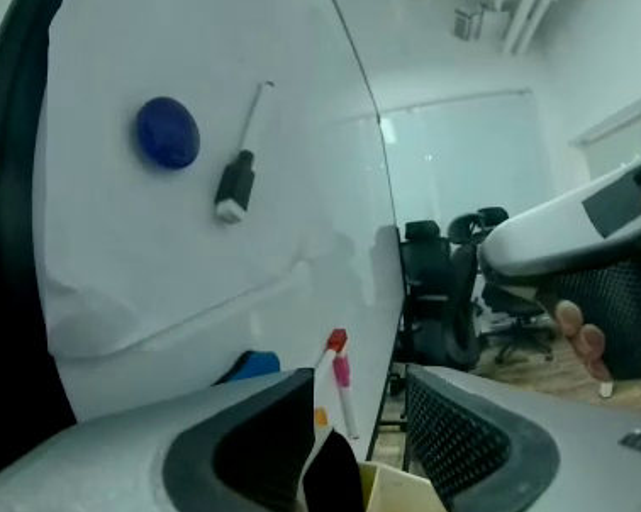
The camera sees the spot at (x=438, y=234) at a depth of 2.1 m.
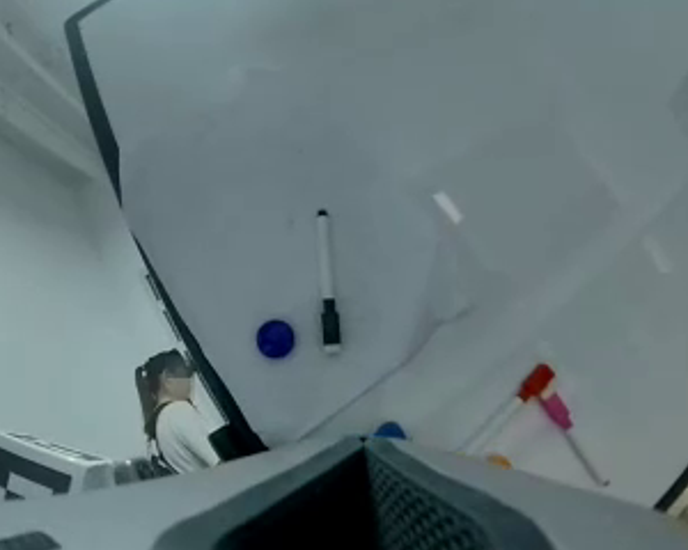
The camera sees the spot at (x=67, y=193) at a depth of 2.4 m.
